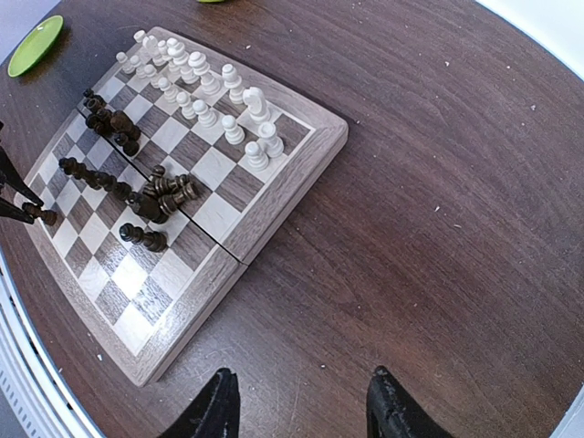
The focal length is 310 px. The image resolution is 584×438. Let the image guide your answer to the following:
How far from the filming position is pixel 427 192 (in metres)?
0.25

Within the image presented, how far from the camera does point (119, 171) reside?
0.26 meters

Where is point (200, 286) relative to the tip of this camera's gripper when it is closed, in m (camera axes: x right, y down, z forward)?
(-0.075, -0.001, 0.133)

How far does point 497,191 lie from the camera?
24.5 cm

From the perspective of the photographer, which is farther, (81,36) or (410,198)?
(81,36)

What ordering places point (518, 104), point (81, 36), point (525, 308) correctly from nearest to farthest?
point (525, 308) → point (518, 104) → point (81, 36)

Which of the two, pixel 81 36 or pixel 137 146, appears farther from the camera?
pixel 81 36

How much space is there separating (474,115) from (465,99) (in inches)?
0.81

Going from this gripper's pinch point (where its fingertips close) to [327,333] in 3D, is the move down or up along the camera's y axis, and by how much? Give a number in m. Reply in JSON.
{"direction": "down", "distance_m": 0.037}

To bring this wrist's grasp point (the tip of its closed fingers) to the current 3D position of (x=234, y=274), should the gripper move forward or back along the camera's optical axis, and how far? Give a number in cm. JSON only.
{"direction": "forward", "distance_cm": 14.1}

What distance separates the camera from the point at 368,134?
0.891 feet

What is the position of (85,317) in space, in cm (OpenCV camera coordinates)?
(-19.3, 9.1, 22.7)

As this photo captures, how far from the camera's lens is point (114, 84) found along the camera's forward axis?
0.963 ft

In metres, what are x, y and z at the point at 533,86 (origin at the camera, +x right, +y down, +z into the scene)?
(0.281, -0.155, 0.271)

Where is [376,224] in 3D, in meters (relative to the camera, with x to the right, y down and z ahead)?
(0.066, 0.006, 0.250)

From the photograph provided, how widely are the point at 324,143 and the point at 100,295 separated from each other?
23.4 cm

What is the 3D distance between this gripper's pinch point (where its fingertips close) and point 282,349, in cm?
14.8

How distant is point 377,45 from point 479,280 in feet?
0.86

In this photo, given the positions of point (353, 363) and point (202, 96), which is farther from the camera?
point (202, 96)

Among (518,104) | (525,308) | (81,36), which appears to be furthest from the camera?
(81,36)

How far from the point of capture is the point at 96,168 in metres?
0.27

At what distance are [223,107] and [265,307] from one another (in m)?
0.18

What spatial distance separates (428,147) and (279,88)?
146 millimetres

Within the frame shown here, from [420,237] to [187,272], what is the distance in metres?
0.19

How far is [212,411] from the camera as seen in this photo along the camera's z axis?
0.218ft

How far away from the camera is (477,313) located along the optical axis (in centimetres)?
22.1

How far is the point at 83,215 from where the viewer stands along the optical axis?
9.97 inches
